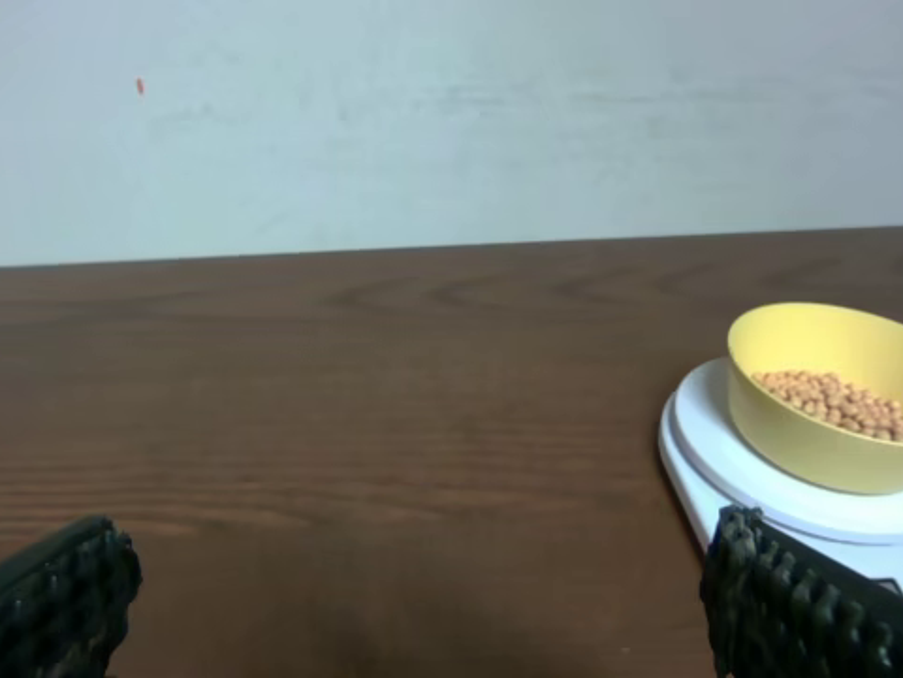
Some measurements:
1. Is the bowl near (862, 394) left or right of the gripper, and by how much?
right by 25 cm
2. sideways offset the scale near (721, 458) vs gripper
right by 15 cm
